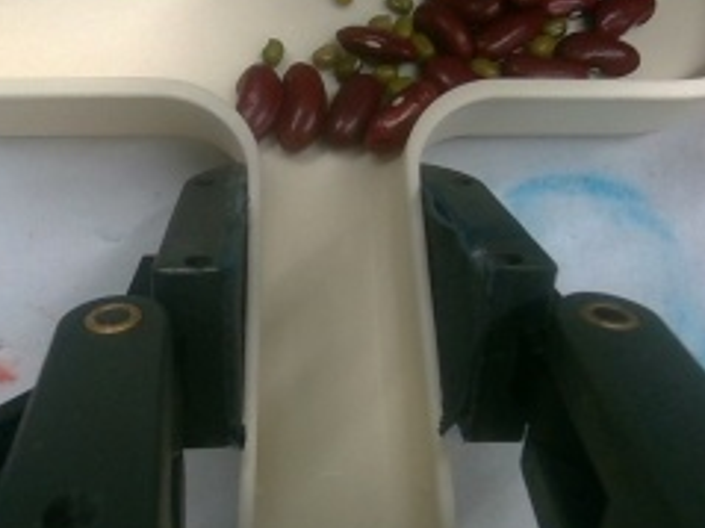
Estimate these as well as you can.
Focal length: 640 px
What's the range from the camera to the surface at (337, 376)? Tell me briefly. About 10.1 cm.
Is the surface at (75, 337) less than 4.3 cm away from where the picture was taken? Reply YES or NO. NO
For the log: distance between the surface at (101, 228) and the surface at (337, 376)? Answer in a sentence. It's about 4.8 cm.
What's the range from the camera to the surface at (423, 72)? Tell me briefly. 11.2 cm.
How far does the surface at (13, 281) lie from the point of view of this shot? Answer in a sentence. That's 10.4 cm.
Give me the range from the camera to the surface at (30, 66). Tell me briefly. About 11.0 cm.
